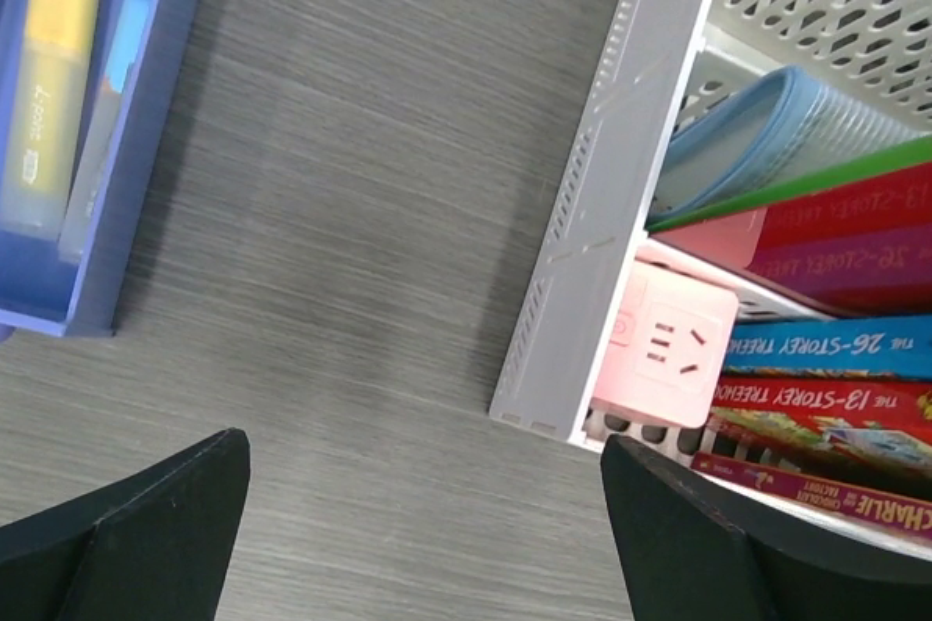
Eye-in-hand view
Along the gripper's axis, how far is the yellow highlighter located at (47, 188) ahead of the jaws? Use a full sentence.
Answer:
Along the gripper's pointing direction, the yellow highlighter lies ahead of the fingertips by 13.4cm.
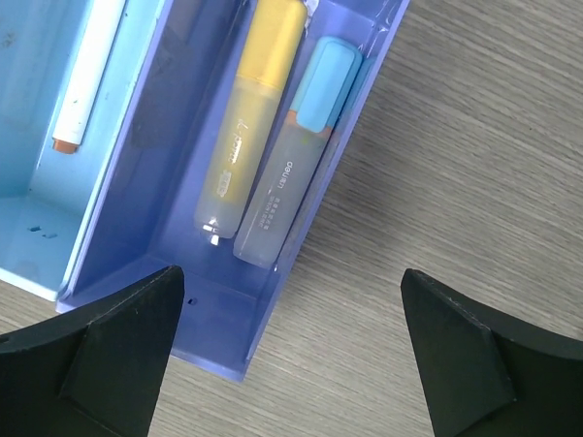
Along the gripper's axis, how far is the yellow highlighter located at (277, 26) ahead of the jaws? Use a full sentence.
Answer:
Along the gripper's pointing direction, the yellow highlighter lies ahead of the fingertips by 9.9cm.
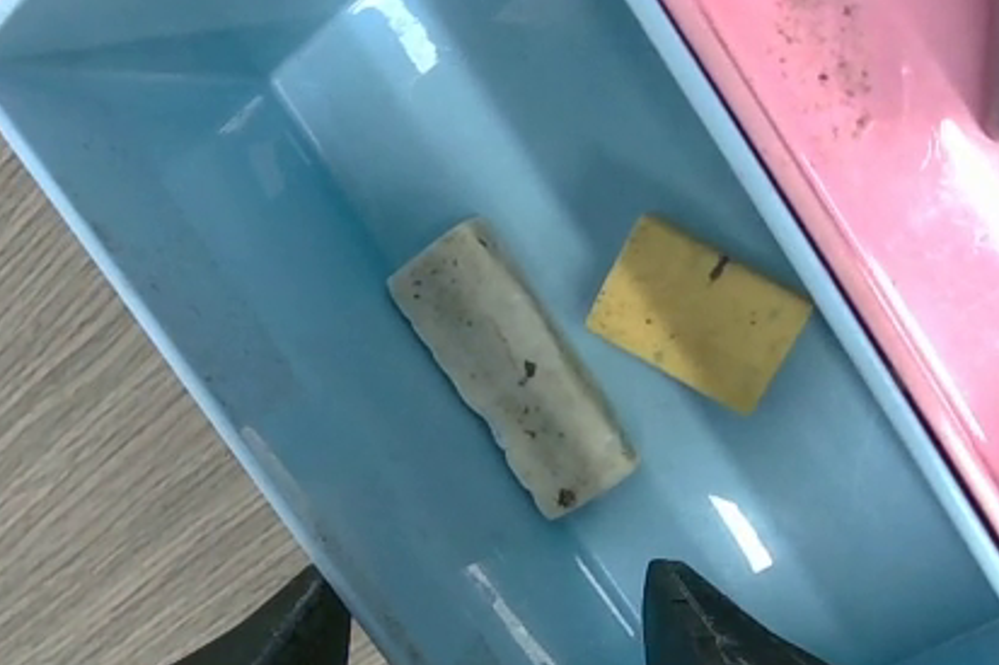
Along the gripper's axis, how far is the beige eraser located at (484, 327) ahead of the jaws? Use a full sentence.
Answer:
Along the gripper's pointing direction, the beige eraser located at (484, 327) lies ahead of the fingertips by 4.8cm.
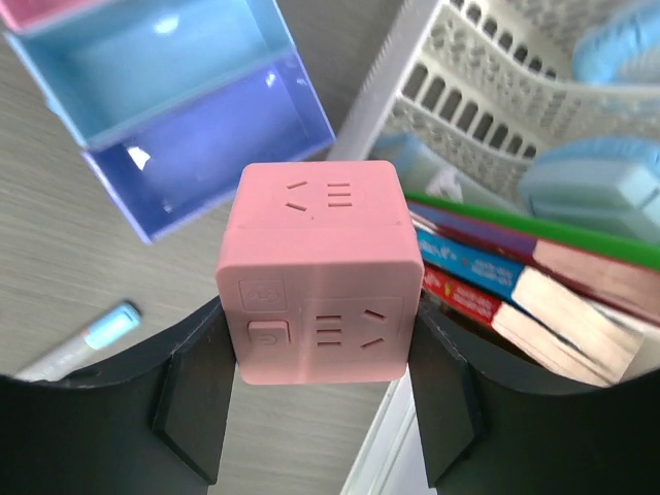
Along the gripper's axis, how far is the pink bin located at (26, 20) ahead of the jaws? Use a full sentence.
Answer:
Along the gripper's pointing direction, the pink bin lies ahead of the fingertips by 18.3cm.
